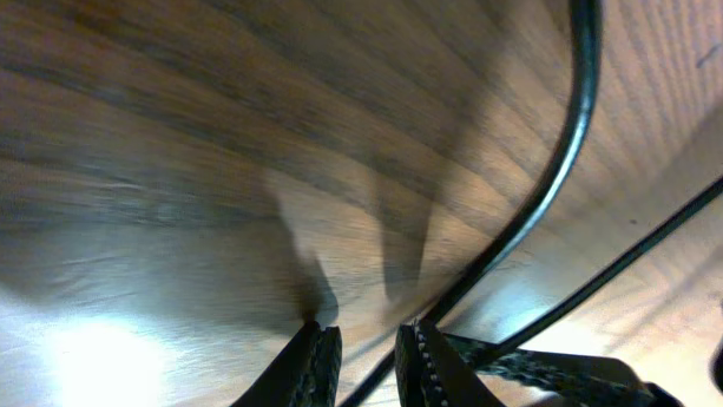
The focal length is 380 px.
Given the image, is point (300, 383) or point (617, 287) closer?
point (300, 383)

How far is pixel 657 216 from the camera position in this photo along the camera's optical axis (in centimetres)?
16.4

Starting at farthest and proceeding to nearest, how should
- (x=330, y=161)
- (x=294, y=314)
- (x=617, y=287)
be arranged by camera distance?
(x=617, y=287), (x=294, y=314), (x=330, y=161)

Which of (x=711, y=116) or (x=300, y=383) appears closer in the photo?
(x=300, y=383)

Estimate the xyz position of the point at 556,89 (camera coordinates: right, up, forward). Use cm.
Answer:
(3.9, 2.3, 7.5)

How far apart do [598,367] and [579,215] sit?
0.196 ft

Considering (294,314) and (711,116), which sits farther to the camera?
(711,116)

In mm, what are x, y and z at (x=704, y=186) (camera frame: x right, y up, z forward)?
(154, 7, 168)

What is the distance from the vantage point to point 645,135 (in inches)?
4.20

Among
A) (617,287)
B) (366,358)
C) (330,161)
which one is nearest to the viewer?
(330,161)

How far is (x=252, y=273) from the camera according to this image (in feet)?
0.229

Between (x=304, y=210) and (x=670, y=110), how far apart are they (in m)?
0.106

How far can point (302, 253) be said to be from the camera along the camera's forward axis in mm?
73

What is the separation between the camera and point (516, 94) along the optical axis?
0.071m

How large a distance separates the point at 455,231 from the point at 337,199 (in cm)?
3.8

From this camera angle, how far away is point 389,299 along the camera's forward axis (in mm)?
100

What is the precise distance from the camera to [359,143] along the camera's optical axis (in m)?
0.061

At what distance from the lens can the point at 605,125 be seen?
0.093 m

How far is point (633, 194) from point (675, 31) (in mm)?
70

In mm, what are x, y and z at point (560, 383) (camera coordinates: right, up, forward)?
(69, -63, 131)

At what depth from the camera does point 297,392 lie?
0.065 metres

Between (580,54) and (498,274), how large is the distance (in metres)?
0.072
